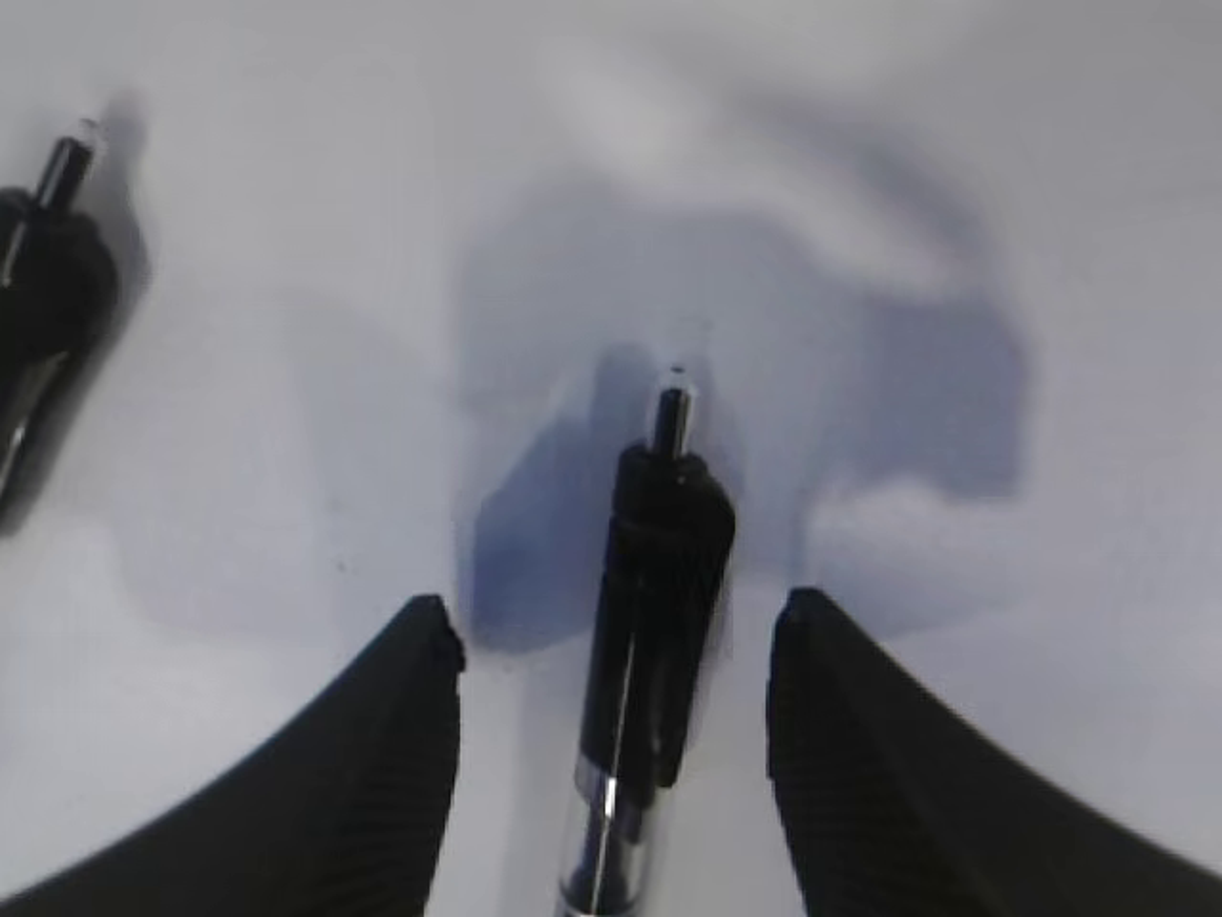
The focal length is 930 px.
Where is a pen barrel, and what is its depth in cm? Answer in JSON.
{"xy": [650, 633], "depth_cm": 12.1}
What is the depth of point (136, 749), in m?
0.139
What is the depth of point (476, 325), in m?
0.118
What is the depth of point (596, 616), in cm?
12.5
